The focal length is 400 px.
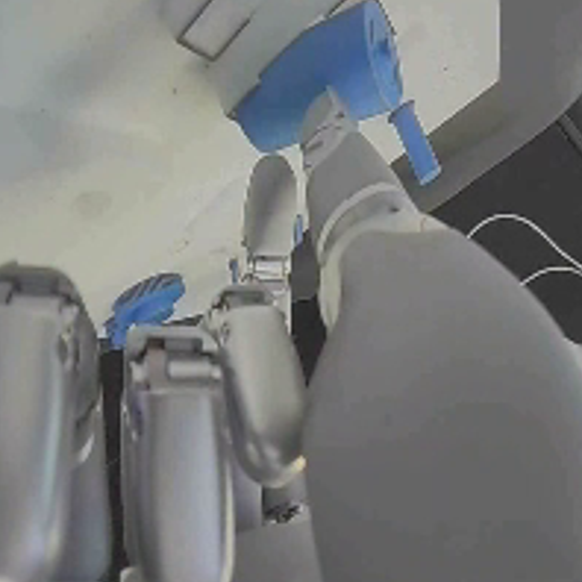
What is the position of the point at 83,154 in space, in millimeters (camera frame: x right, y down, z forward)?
(-86, -45, 148)

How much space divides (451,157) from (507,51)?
7.32 inches

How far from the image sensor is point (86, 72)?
0.381ft

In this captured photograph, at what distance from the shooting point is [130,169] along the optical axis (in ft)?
0.57

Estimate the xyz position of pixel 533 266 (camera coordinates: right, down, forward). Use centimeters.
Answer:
(46.3, -3.8, 66.7)

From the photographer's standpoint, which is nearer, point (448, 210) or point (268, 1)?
point (268, 1)

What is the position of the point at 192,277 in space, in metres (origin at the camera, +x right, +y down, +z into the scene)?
(-0.086, -0.009, 0.340)

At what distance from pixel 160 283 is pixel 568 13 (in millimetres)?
371

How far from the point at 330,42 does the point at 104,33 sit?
0.07m

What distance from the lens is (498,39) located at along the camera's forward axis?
23.0 cm

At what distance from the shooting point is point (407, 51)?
0.20 metres

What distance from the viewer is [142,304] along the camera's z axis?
0.966ft

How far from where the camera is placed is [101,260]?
228 millimetres

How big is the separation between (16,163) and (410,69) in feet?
0.67

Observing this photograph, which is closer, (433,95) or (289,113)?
(289,113)

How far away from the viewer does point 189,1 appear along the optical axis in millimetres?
107

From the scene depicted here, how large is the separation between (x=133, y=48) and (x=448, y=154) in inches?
14.99

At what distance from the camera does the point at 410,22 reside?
0.17 m

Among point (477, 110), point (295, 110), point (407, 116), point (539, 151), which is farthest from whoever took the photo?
point (539, 151)

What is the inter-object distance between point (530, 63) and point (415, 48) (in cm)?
18.7

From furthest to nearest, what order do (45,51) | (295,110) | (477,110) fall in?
(477,110), (295,110), (45,51)

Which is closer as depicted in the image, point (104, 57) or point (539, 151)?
point (104, 57)

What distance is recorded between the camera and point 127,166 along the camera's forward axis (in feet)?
0.56
